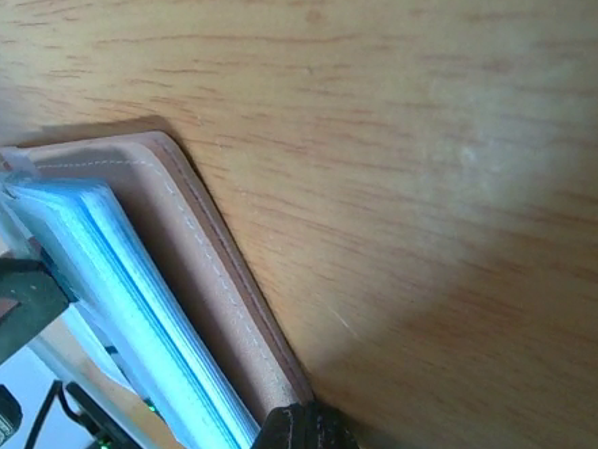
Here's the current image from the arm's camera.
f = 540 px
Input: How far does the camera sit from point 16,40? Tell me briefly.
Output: That's 9.4 cm.
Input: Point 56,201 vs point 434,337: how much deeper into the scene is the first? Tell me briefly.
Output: 3.3 cm, approximately.
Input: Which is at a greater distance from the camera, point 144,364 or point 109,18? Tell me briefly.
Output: Point 144,364 is the farther one.
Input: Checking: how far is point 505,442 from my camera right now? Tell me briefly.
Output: Depth: 6.0 cm.
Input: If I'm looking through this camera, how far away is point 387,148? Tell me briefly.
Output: It's 4.7 cm away.
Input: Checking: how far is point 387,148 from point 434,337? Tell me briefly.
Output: Just about 2.3 cm.
